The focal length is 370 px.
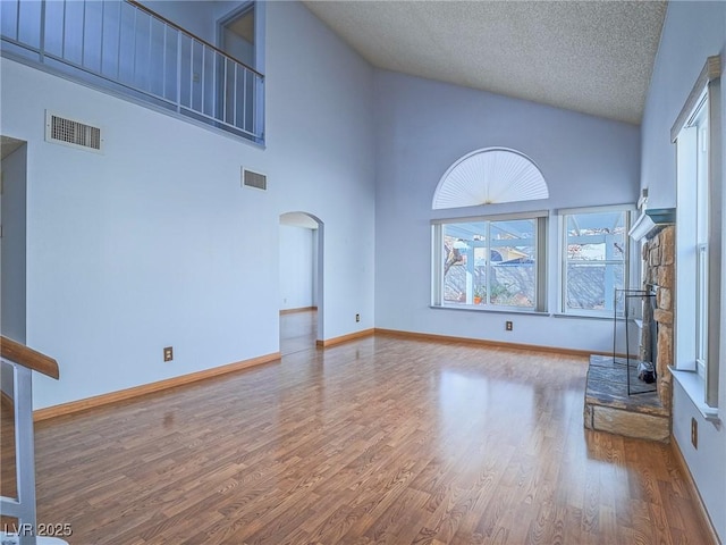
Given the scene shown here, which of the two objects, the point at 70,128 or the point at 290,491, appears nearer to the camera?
the point at 290,491

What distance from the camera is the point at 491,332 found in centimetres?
557

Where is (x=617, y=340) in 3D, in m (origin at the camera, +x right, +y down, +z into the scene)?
(3.21, 0.85, 4.72)

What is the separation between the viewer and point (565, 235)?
508 cm

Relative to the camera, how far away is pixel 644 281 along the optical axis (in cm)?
347

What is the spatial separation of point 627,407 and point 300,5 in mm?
5767

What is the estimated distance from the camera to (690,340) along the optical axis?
216 centimetres

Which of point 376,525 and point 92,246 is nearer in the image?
point 376,525

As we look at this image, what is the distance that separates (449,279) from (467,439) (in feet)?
12.5

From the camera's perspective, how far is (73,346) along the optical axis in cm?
296

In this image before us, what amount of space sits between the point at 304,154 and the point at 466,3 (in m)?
2.63

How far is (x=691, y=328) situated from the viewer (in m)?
2.15

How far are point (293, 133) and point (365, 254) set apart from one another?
2374mm

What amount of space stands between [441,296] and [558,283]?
5.76ft

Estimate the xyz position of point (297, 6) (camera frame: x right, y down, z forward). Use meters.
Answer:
(-0.87, -3.54, 4.98)

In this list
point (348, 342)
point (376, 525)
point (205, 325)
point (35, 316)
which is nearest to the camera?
point (376, 525)

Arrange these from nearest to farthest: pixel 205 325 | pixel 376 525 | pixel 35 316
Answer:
pixel 376 525 → pixel 35 316 → pixel 205 325

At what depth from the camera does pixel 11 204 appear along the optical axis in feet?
9.45

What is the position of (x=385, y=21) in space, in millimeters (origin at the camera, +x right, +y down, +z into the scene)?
(269, -3061, 4555)

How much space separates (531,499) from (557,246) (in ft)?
13.1

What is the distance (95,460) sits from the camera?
222cm

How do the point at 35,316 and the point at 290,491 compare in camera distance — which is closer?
the point at 290,491

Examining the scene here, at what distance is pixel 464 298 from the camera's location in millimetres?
5996
